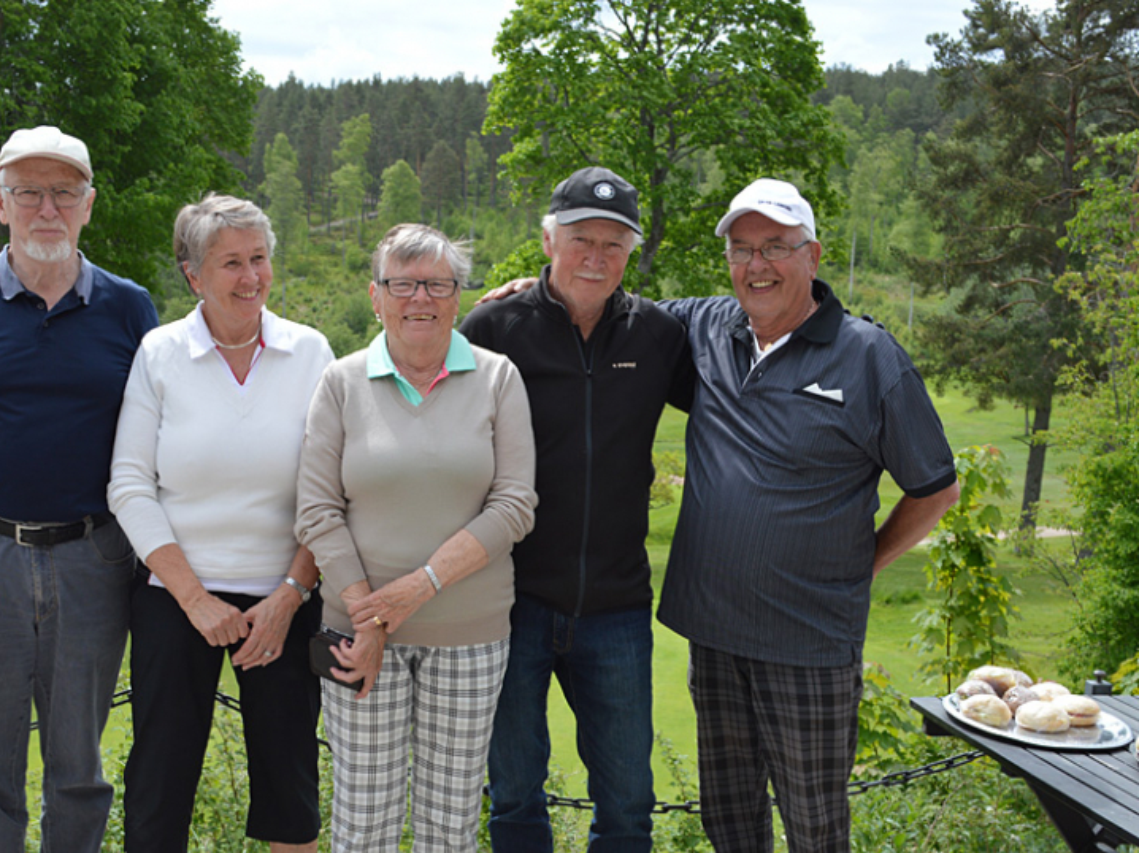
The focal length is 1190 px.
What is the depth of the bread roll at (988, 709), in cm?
329.5
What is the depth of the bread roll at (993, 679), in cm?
350.0
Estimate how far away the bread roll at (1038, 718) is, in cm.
324.8
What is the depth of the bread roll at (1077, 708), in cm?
329.5
